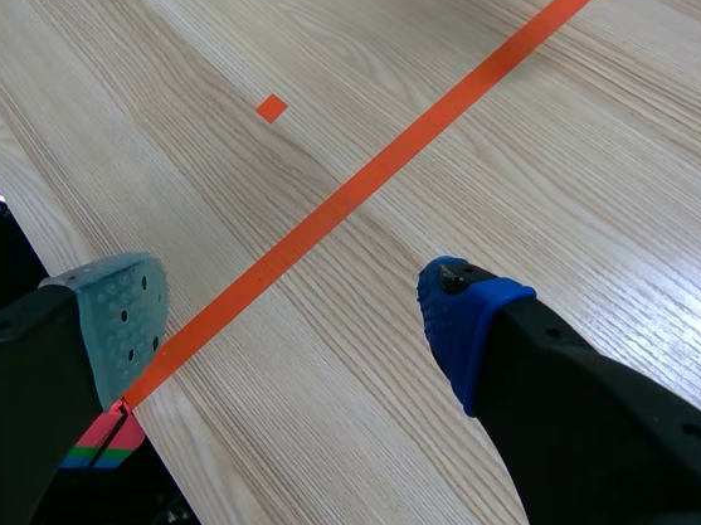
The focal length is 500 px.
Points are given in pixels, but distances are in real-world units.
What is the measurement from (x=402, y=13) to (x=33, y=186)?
0.33 metres

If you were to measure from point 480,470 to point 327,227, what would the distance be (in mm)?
173

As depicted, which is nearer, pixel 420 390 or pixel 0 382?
pixel 0 382

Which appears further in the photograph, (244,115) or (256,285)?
(244,115)

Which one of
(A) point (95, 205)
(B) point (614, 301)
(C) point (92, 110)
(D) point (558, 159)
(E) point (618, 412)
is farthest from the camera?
(C) point (92, 110)

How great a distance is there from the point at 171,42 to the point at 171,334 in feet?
0.87

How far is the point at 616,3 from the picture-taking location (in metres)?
0.35

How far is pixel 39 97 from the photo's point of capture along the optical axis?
436 millimetres

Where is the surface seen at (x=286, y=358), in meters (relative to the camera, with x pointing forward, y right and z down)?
(0.306, -0.040, 0.060)

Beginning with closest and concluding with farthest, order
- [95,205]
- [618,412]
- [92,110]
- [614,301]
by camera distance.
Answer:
1. [618,412]
2. [614,301]
3. [95,205]
4. [92,110]

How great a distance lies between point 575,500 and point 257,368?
0.24m

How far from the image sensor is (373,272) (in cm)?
31.5

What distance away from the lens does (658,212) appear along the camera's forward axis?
293 millimetres

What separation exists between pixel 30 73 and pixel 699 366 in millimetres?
569

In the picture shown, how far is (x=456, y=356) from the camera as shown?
0.12m

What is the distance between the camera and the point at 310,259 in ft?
1.07

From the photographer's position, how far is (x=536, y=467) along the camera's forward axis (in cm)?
9.6

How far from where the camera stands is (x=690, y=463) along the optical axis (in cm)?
6.3

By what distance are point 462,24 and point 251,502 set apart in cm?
35.9

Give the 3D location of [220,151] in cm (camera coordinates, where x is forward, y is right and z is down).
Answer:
(37.3, -9.9, -8.4)

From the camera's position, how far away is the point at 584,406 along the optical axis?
8.2 centimetres

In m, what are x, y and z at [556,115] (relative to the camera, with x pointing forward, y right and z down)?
(0.329, 0.137, -0.098)

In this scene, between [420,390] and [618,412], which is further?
[420,390]
